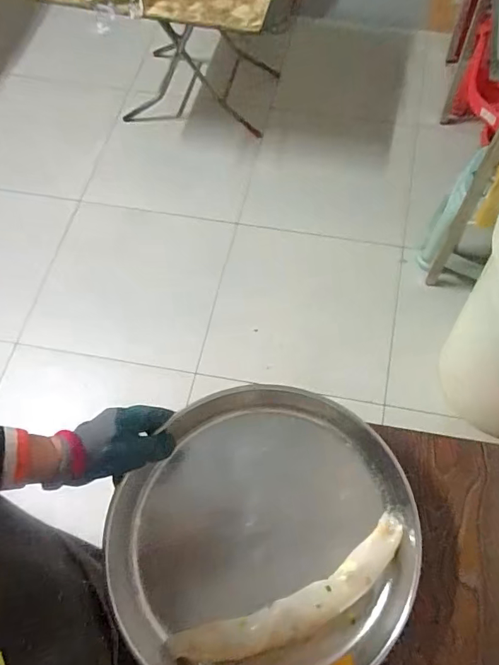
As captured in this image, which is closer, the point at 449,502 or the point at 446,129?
the point at 449,502

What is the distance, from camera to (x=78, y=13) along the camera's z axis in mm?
1575

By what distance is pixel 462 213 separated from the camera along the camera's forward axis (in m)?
1.22

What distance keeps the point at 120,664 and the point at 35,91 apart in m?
1.86

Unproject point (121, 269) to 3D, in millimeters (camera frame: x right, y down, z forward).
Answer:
(-419, -186, 1651)

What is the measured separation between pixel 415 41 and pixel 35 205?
165.1cm

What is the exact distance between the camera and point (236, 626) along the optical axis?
45.7 cm

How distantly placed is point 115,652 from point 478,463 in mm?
467

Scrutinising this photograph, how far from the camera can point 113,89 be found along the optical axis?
5.634ft

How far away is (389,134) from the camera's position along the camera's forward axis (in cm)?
183.7

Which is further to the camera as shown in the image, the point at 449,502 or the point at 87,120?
the point at 87,120

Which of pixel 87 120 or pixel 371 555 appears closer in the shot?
pixel 371 555

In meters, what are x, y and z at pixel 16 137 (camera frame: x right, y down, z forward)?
(-0.812, -0.667, 1.843)

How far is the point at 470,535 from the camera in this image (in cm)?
48.8

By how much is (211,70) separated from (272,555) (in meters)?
2.07

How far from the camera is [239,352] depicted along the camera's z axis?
1602mm

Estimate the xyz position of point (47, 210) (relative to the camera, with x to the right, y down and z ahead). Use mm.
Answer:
(-746, -427, 1898)

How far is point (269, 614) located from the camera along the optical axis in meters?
0.46

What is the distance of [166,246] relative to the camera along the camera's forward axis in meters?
1.67

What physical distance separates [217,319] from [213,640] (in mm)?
1225

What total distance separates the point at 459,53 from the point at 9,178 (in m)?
1.70
